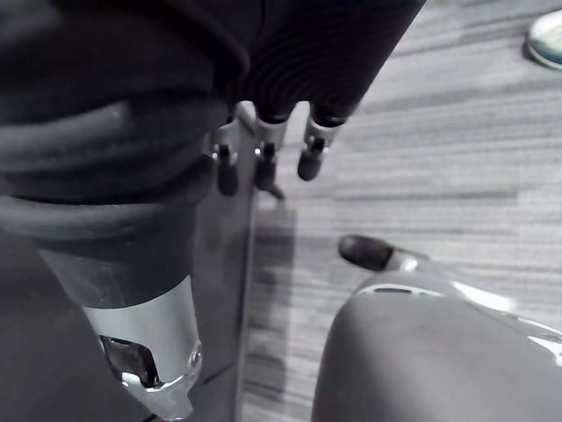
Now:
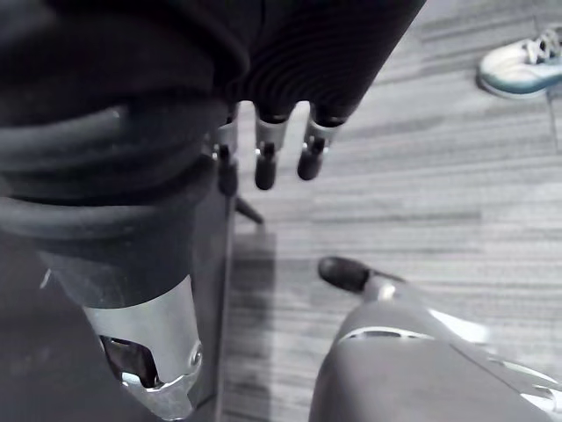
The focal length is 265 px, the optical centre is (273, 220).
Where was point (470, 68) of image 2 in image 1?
[515, 35]
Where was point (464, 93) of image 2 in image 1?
[508, 63]
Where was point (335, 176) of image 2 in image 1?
[361, 151]
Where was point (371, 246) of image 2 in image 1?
[395, 225]
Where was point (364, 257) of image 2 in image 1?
[389, 236]
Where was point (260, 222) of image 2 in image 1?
[281, 199]
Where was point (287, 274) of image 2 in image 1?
[307, 251]
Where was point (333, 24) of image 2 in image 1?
on the gripper
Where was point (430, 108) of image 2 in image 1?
[469, 79]
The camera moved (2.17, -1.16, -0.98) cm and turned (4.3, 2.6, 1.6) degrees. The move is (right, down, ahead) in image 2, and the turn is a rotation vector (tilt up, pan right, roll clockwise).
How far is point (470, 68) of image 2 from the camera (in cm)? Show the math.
In image 1: (515, 35)
Lens distortion: too large to triangulate
Depth ≈ 58.6 cm
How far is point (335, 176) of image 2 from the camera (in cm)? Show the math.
In image 1: (361, 151)
Lens distortion: small
With the camera's turn undone = (361, 151) rotated by (-4.3, -2.6, -1.6) degrees = (345, 170)
Shift in x = 345 − 335 = 10 px
Pixels from centre = 345 − 273 = 72 px
Depth = (focal length × move right − pixels from centre × move ahead) / shift = (265 × 2.17 − 72 × (-0.98)) / 10 = (575.05 − (-70.56)) / 10 = 645.61 / 10 = 64.6 cm
